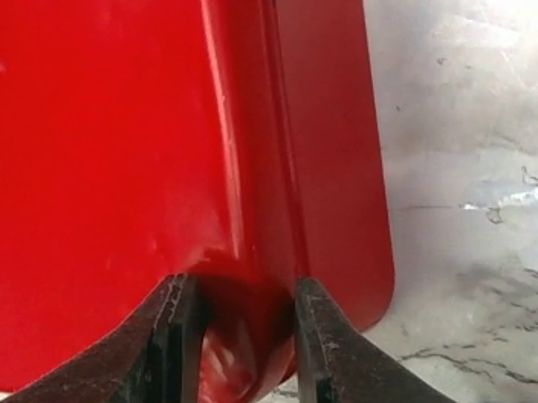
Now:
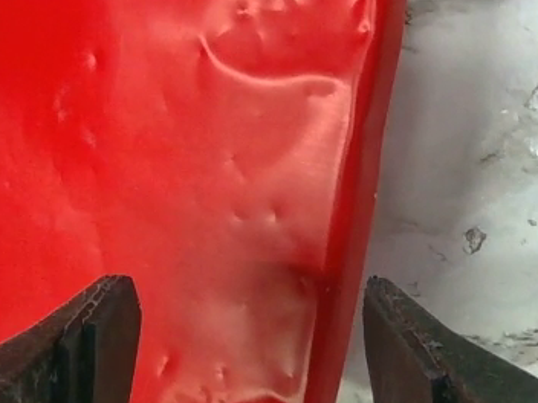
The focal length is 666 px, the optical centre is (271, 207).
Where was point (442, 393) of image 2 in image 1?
on the gripper
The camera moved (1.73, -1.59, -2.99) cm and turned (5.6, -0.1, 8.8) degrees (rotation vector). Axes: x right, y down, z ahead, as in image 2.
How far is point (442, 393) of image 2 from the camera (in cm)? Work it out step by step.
Match in image 1: it moves with the camera, so can't triangulate
Depth ≈ 8.3 cm
